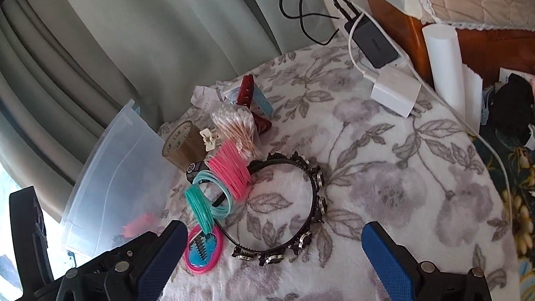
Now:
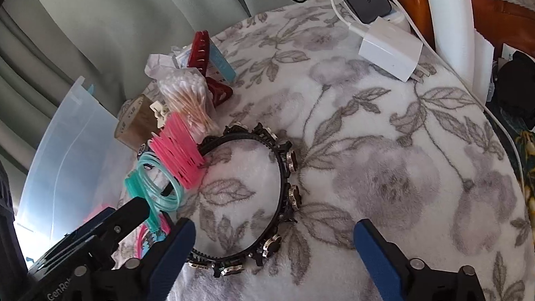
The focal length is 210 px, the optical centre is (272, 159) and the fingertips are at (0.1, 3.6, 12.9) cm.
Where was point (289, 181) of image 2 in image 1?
[318, 194]
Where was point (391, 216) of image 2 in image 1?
[389, 217]
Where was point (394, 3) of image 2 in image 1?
[400, 49]
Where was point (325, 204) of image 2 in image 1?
[343, 210]
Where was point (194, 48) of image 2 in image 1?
[242, 89]
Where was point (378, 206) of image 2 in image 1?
[381, 211]
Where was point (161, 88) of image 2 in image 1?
[213, 118]
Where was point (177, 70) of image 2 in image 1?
[226, 105]
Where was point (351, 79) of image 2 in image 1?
[365, 117]
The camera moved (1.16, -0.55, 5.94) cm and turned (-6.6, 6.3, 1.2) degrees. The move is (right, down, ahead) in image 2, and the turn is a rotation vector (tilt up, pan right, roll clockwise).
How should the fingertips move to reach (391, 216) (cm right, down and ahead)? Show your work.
Match in image 1: (389, 217)
Lens distortion: too large to triangulate
Depth by eye ≈ 10.9 cm
Right of the camera ≈ 7.2 cm
Down from the camera ≈ 3.4 cm
From the fingertips = (right, down, depth) - fingertips = (7.2, 3.4, 10.9) - (0.1, 3.6, 12.9) = (7.1, -0.2, -2.0) cm
Between the fingers? no
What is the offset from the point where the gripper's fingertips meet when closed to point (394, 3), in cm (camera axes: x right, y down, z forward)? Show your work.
Match in image 1: (400, 49)
Lens distortion: too large to triangulate
Depth by eye ≈ 14.6 cm
Right of the camera ≈ 12.9 cm
Down from the camera ≈ -16.6 cm
From the fingertips = (right, down, depth) - fingertips = (12.9, -16.6, 14.6) - (0.1, 3.6, 12.9) = (12.8, -20.2, 1.7) cm
Between the fingers? no
